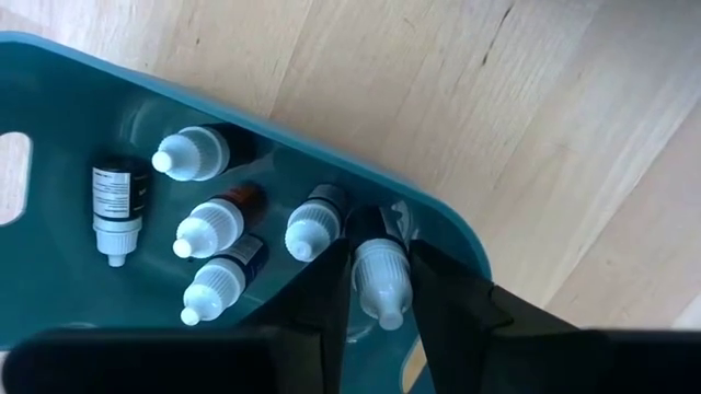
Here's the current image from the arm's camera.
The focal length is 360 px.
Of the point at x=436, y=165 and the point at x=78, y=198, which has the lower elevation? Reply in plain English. The one that's lower is the point at x=436, y=165.
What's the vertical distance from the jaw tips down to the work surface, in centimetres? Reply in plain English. The fingertips are 4.1 cm off the work surface.
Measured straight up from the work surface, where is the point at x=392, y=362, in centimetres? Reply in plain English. Relative to the work surface, the height of the point at x=392, y=362 is 3.3 cm.
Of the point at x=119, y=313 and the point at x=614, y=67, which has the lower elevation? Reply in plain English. The one that's lower is the point at x=614, y=67.
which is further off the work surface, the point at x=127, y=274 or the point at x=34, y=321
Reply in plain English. The one that's higher is the point at x=34, y=321.
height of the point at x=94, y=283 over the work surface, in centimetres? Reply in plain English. The point at x=94, y=283 is 2.6 cm above the work surface.
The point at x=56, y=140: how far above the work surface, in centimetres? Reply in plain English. Relative to the work surface, the height of the point at x=56, y=140 is 3.1 cm.
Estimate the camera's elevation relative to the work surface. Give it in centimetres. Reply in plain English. The lens's height over the work surface is 14.2 cm.
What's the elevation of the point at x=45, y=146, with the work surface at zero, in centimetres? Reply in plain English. Measured up from the work surface, the point at x=45, y=146 is at 3.4 cm.
